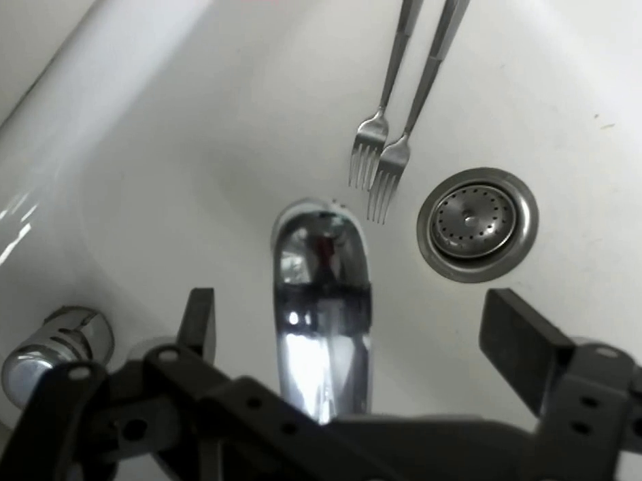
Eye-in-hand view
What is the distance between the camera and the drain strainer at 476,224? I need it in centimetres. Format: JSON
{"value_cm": 48.5}
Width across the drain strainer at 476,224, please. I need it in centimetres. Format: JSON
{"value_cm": 8.1}
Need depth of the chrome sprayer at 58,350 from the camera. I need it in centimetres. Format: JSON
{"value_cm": 26.0}
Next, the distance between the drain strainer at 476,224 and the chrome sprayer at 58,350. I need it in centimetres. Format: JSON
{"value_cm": 39.7}
